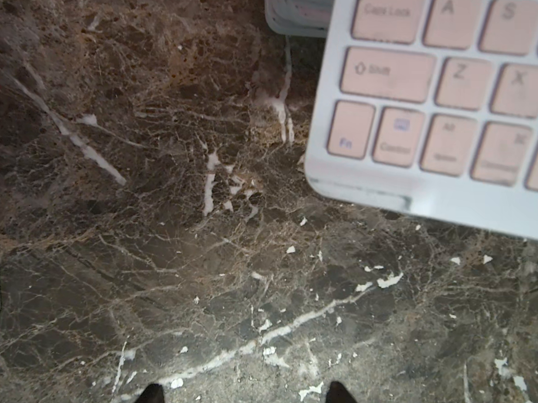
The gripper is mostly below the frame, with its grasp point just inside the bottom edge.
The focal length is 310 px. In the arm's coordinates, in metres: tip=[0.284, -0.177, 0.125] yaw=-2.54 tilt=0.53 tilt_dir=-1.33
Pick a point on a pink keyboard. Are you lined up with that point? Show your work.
Pink keyboard: pixel (505, 89)
Where the gripper would land: (209, 309)
Error right in the image ≈ 0.081 m
Error up in the image ≈ 0.089 m
Image right, in the arm's axes = (cos(yaw), sin(yaw)) = (cos(-2.54), sin(-2.54)) = (-0.824, -0.566)
Image up, in the arm's axes = (-sin(yaw), cos(yaw)) = (0.566, -0.824)
Move = error right * image right + error up * image up = 0.081 * (-0.824, -0.566) + 0.089 * (0.566, -0.824) = (-0.016, -0.119) m
Target = tip + move = (0.284, -0.177) + (-0.016, -0.119) = (0.268, -0.296) m
Length of the move = sqrt((-0.016)^2 + (-0.119)^2) = 0.120 m
Lined up (within 0.02 m)? 0.120 >= 0.02, so no
